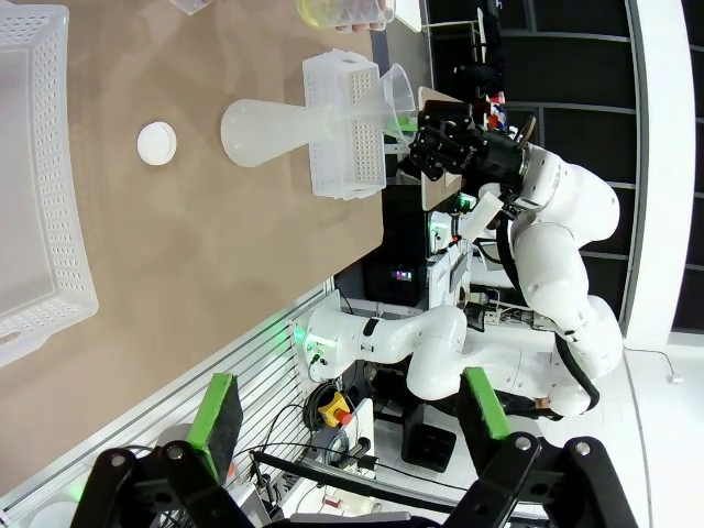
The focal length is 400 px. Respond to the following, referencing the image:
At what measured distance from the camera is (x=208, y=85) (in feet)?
1.618

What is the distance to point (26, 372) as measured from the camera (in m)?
0.299

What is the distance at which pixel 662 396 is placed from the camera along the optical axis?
3.019 m

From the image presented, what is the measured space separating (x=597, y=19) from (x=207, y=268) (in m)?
5.198

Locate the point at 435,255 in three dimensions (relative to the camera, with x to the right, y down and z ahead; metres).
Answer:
(0.436, -0.081, 2.030)

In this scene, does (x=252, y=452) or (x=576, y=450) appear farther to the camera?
(x=252, y=452)

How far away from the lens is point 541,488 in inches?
3.86

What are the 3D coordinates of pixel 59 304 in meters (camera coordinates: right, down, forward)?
(-0.281, 0.032, 0.313)

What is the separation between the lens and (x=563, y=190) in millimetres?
467

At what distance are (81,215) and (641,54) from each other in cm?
514.0

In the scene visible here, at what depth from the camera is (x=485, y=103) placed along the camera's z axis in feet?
12.464

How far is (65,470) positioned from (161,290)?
0.335 meters

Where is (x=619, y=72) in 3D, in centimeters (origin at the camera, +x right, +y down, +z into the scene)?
(317.2, -235.0, 350.8)

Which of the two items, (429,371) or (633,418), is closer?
(429,371)

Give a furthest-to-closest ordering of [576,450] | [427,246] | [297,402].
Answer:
1. [427,246]
2. [297,402]
3. [576,450]

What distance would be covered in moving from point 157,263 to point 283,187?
288 millimetres

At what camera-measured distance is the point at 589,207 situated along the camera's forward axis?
48.1 centimetres

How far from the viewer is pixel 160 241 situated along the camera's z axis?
1.501 feet

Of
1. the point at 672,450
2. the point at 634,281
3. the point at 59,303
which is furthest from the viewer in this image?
the point at 634,281

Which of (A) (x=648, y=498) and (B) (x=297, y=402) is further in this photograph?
(A) (x=648, y=498)

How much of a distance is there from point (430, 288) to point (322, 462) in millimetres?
1121

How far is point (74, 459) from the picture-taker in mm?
453

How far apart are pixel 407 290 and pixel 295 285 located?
221.5 centimetres
